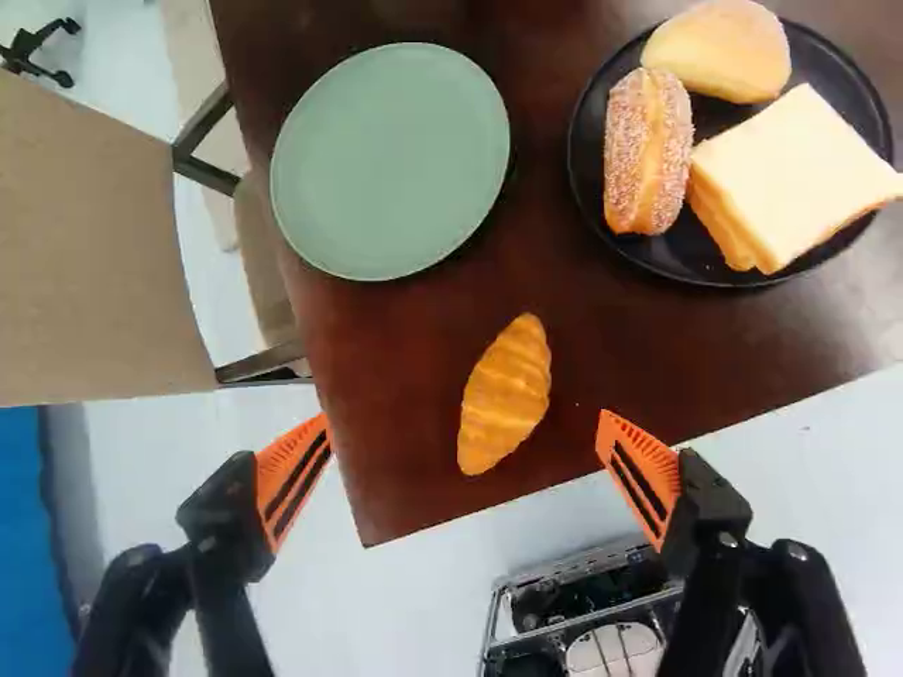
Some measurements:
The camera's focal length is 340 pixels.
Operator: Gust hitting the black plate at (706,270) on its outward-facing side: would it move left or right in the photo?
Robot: left
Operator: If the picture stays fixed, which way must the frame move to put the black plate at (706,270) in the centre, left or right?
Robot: right
